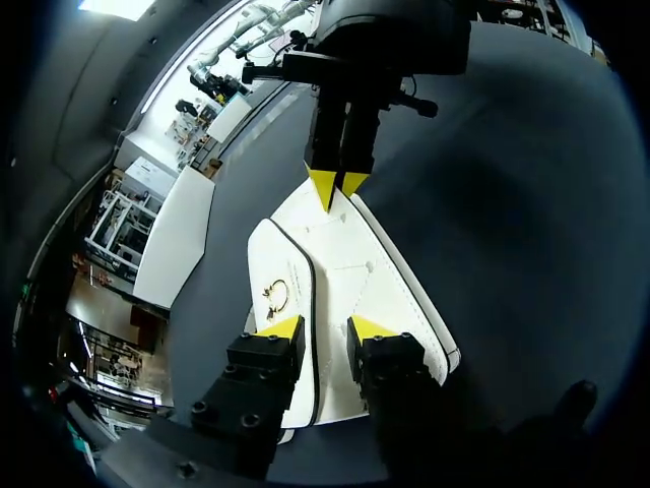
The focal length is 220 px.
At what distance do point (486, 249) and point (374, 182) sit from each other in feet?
0.459

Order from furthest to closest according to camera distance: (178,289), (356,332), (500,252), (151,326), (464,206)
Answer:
(151,326), (178,289), (464,206), (500,252), (356,332)

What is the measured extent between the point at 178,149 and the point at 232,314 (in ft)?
19.483

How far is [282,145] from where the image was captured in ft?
1.453

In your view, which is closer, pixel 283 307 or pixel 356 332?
pixel 356 332

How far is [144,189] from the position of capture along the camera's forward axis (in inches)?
130.37

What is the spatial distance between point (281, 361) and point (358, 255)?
81 mm

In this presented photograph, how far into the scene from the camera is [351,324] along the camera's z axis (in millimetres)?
103

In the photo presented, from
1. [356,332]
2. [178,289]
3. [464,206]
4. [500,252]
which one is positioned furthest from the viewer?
[178,289]

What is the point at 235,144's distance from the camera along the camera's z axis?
0.989 metres

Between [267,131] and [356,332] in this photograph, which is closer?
[356,332]

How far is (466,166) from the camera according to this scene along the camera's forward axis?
162mm

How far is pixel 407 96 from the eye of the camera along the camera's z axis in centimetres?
12.8

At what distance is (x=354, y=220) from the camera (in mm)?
145

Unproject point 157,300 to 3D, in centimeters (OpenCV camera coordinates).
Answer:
(-52.9, 18.5, 51.2)

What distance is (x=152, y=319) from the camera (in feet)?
11.105

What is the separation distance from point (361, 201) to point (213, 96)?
4.891 meters

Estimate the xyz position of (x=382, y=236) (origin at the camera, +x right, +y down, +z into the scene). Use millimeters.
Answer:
(52, -5, 191)

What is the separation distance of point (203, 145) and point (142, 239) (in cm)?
274.9

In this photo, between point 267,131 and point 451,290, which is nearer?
point 451,290

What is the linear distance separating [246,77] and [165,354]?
14.948 ft

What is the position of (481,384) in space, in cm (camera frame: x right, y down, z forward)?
(10.5, 9.5, 9.0)

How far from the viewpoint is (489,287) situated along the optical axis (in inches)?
4.60
